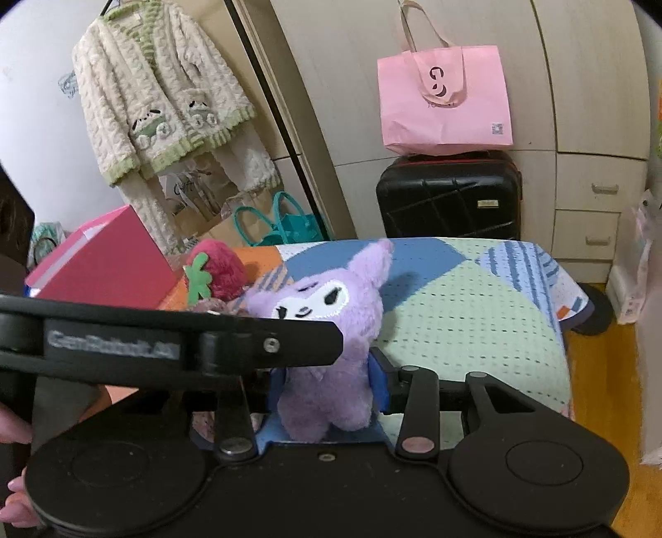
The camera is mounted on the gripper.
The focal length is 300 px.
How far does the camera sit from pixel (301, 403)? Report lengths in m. Pixel (301, 403) is at a depth of 0.130m.
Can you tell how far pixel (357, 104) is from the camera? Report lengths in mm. Pixel (357, 104) is at a depth of 764mm.
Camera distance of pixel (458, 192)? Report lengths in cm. Along the camera's viewing axis, pixel (458, 192) is 61.1cm out.
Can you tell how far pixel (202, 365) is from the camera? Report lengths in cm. Pixel (202, 365) appears at a camera distance of 7.2cm.
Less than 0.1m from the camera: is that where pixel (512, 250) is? No
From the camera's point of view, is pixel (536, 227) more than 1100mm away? No
